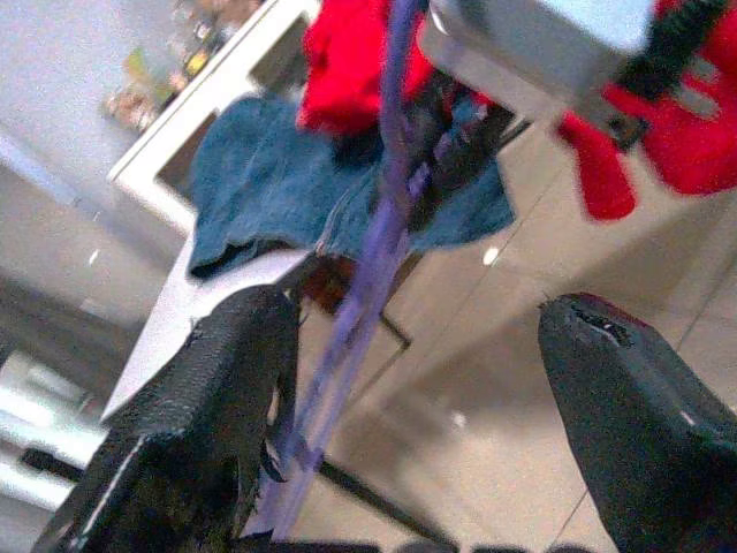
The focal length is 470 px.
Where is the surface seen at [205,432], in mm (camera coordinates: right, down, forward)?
(-22, 20, 60)

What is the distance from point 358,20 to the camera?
1.132 ft

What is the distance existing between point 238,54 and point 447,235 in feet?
3.442

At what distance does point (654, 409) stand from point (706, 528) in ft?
0.047

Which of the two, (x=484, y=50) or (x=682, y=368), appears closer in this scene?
(x=682, y=368)

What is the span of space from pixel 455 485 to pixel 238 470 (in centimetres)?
100.3

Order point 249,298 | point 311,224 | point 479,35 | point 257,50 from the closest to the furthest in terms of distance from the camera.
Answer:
1. point 249,298
2. point 479,35
3. point 311,224
4. point 257,50

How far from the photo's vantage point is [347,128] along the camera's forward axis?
37.3 cm

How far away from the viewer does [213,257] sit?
0.519 m

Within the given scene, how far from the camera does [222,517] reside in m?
0.067

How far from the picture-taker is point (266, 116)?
51.5 cm

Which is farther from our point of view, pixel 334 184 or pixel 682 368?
pixel 334 184

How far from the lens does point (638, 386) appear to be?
67 mm

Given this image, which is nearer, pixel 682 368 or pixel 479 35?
pixel 682 368

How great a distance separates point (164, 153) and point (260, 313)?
1192mm

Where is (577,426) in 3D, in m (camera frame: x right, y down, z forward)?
(0.038, 0.028, 0.086)

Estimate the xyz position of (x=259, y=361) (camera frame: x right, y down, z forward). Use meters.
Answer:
(-0.019, 0.014, 0.079)

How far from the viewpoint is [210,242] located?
1.675 feet

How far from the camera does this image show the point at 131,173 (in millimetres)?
1099

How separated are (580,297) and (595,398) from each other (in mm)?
20

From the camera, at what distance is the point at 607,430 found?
75 mm

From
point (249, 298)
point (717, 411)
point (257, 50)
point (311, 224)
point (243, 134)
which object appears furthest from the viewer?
point (257, 50)

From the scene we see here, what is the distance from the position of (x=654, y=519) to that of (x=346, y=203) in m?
0.317
